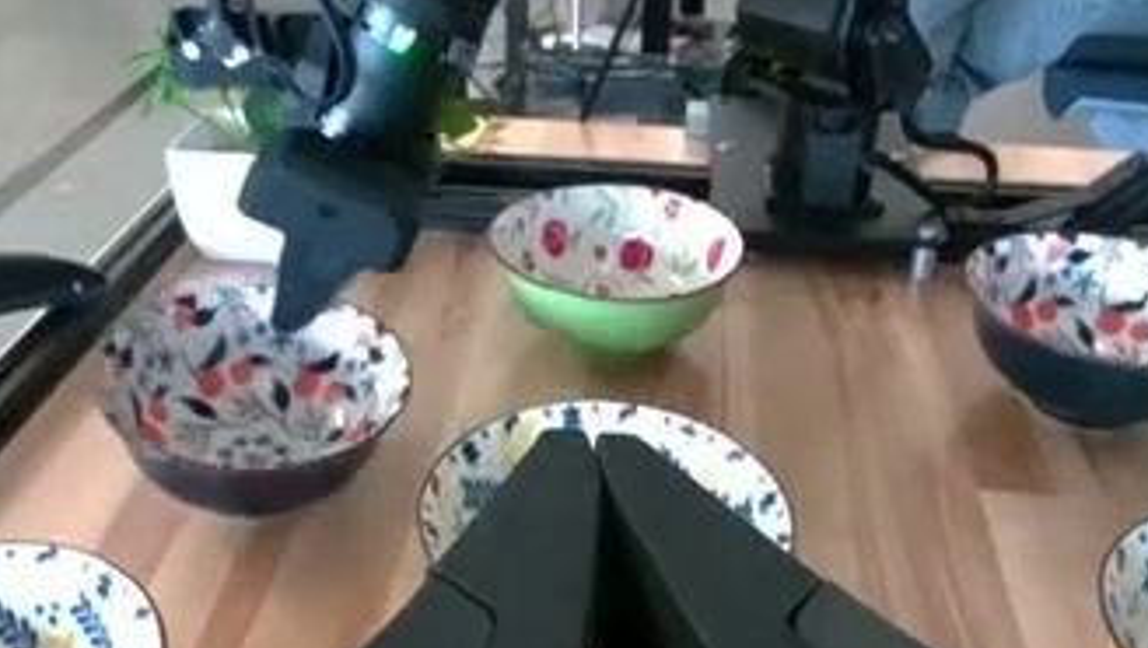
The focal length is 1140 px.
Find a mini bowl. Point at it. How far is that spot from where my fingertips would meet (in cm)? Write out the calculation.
Where the fingertips would meet: pixel (609, 494), depth ~ 11.0 cm
Mini bowl: pixel (617, 253), depth ~ 58.8 cm
Forward = object depth - fingertip depth = 58.8 - 11.0 = 47.8 cm
Right of the fingertips ~ 4.8 cm
Down from the fingertips ~ -4.1 cm
Total distance = sqrt(forward**2 + right**2 + down**2) = sqrt(47.8**2 + 4.8**2 + (-4.1)**2) = 48.2 cm
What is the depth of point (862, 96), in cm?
59.8
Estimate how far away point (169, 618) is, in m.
0.40
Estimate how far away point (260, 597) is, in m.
0.41
